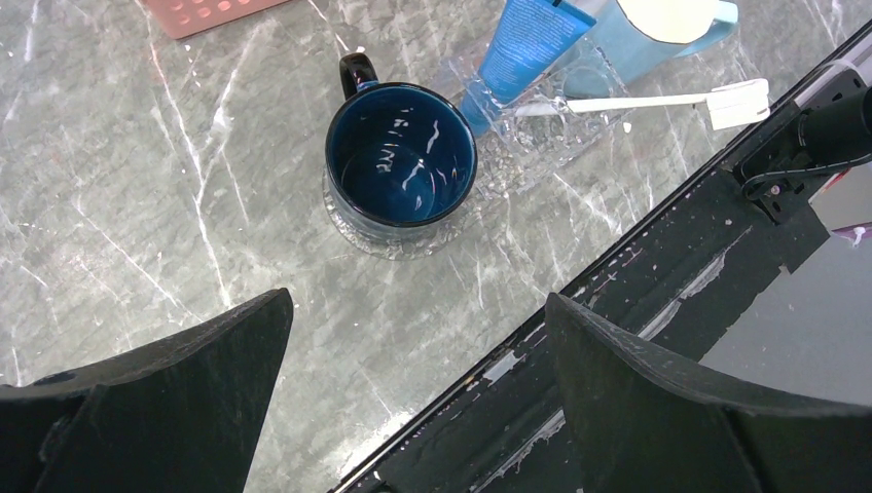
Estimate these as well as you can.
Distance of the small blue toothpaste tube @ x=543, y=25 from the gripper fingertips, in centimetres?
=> 17.2 cm away.
